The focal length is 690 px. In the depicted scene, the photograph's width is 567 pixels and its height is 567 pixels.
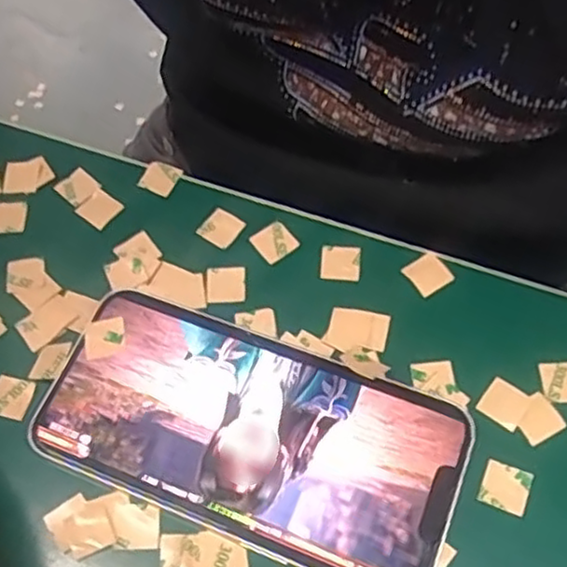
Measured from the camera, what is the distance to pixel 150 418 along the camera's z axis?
0.241 meters

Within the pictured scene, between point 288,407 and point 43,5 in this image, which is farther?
point 43,5

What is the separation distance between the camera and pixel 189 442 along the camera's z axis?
0.236 metres

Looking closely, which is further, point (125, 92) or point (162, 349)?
point (125, 92)

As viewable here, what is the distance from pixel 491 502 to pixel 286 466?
71 millimetres

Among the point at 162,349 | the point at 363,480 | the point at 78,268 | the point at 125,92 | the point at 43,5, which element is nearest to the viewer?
the point at 363,480

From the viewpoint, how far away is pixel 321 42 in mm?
287

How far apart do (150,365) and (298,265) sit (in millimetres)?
72

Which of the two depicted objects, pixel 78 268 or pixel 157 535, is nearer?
pixel 157 535

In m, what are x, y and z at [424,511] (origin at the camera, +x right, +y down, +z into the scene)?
(0.046, 0.074, 0.222)

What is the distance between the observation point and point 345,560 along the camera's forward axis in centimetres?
21.5

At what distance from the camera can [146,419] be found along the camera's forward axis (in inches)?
9.47

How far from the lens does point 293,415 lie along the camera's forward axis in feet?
0.787

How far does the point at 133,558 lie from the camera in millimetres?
225

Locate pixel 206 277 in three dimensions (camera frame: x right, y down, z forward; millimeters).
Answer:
(-31, -2, 277)

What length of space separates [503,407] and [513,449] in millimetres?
15

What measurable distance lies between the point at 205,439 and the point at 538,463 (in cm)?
11.5

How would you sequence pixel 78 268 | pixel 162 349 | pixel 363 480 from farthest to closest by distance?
pixel 78 268 → pixel 162 349 → pixel 363 480

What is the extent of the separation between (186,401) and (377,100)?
14.0cm

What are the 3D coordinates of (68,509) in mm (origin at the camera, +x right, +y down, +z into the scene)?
(-74, 78, 232)

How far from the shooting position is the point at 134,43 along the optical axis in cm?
136.1

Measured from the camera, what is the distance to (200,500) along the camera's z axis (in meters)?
0.226

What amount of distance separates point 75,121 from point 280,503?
122.0 centimetres
